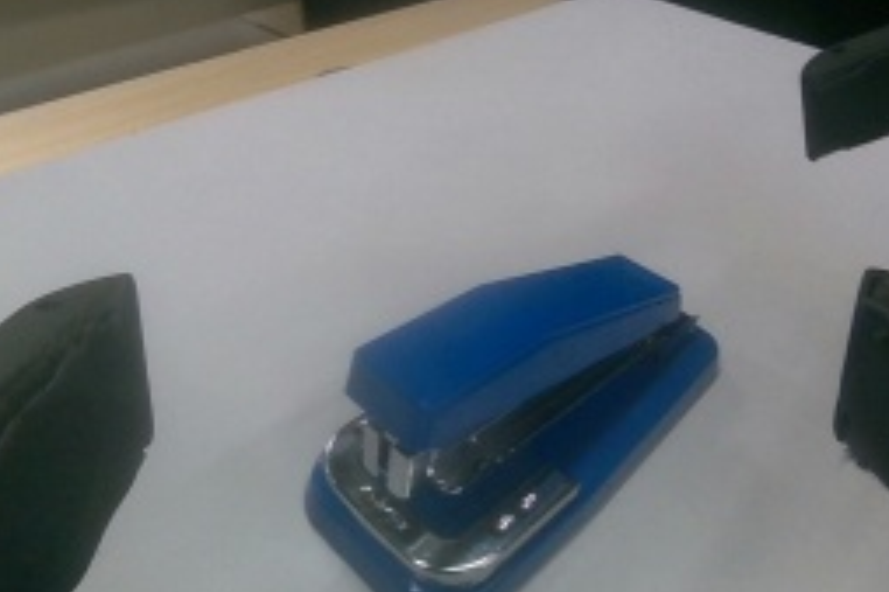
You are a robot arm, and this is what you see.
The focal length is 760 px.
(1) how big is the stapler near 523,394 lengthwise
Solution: Maybe 11.4 centimetres.
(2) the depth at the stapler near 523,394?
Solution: 17.6 centimetres.
